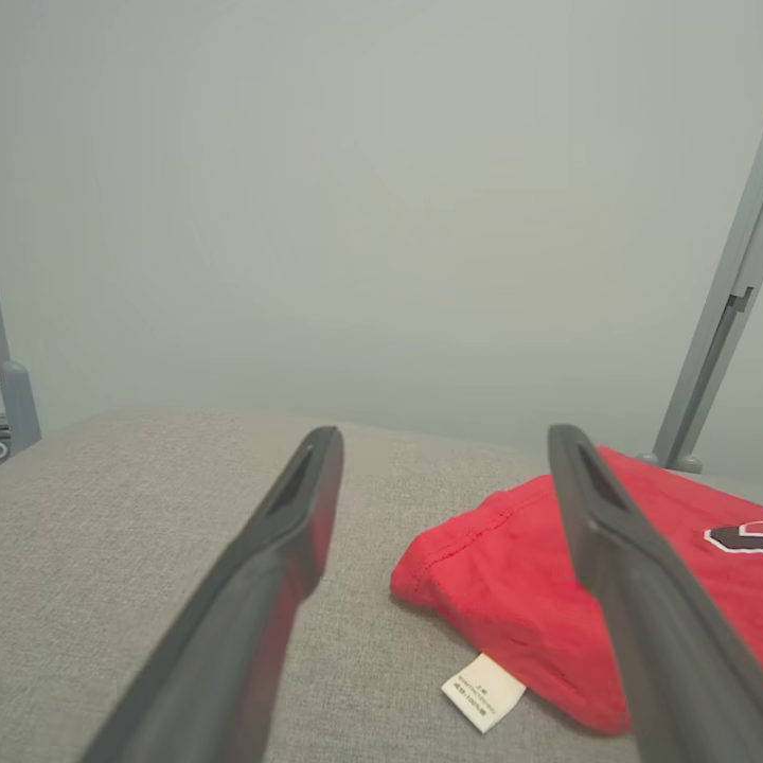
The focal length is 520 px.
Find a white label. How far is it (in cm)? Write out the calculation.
Location: (485, 692)
Edges: (465, 668), (507, 713)
Size in the image = √((507 - 465)² + (713 - 668)²) = 62 px
Physical size ≈ 2.6 cm
Distance from the camera = focal length × physical size / size in the image = 520 × 2.6 / 62 = 21.8 cm
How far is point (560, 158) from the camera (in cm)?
63.0
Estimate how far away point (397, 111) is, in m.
0.612
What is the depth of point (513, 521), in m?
0.306
